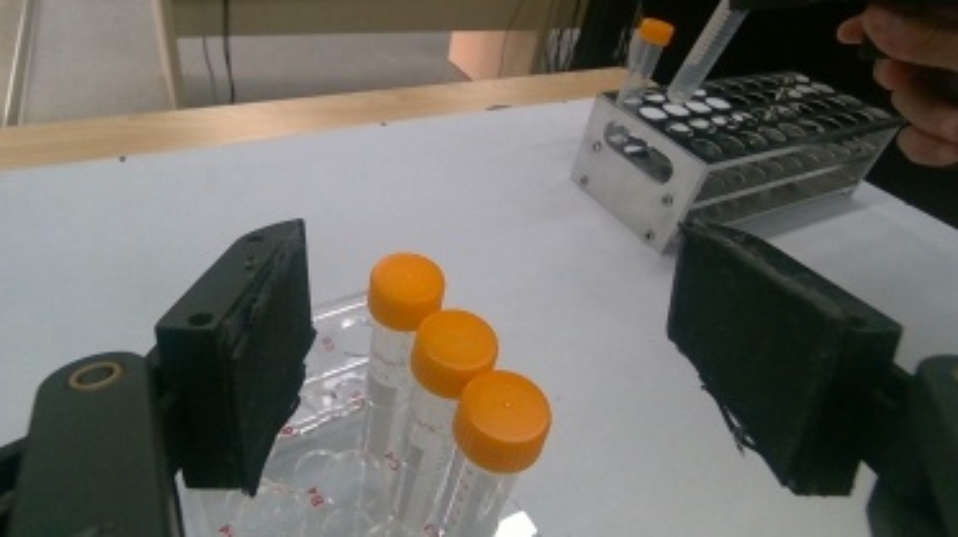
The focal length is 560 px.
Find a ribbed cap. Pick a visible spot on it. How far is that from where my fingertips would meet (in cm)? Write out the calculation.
Where the fingertips would meet: pixel (483, 258), depth ≈ 11.2 cm
Ribbed cap: pixel (455, 353), depth ≈ 13.4 cm
Forward = object depth − fingertip depth = 13.4 − 11.2 = 2.2 cm
Right of the fingertips ≈ -0.4 cm
Down from the fingertips ≈ 2.3 cm
Straight-line distance = √(forward² + right² + down²) = √(2.2² + (-0.4)² + 2.3²) = 3.2 cm
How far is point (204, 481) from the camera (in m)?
0.073
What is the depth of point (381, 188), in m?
0.399
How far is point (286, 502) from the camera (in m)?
0.153
